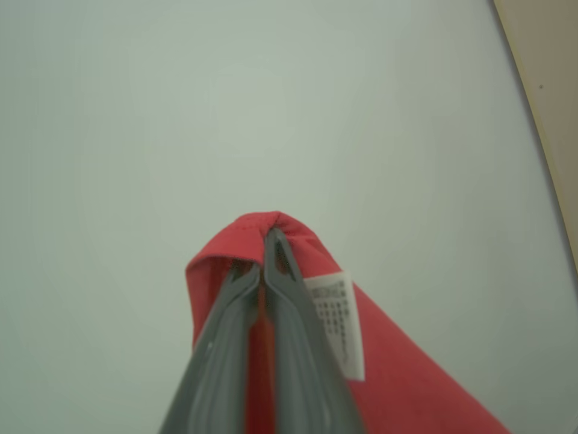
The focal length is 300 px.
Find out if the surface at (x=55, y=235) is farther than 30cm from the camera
Yes.
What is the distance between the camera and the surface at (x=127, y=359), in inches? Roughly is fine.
I'd say 15in.
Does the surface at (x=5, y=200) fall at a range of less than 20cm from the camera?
No.
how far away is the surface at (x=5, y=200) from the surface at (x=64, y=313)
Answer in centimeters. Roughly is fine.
It comes to 18cm.
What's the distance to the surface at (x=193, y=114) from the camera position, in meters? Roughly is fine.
Maybe 0.50m.
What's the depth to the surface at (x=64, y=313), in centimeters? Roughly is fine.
Around 37cm.
